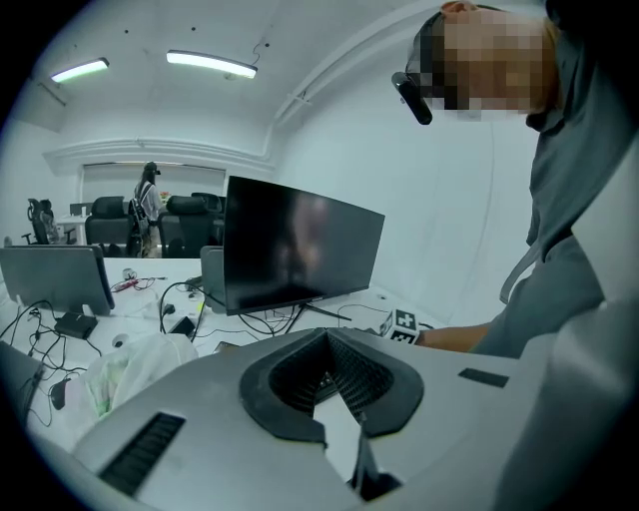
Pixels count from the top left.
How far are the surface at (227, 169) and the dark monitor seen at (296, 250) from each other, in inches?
130.3 in
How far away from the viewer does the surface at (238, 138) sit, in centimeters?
217.2 cm
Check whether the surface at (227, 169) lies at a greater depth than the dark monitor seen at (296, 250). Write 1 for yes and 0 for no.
1
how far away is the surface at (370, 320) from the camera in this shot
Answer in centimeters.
64.1 cm
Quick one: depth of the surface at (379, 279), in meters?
1.086 m
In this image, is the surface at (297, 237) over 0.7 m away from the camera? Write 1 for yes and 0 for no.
0
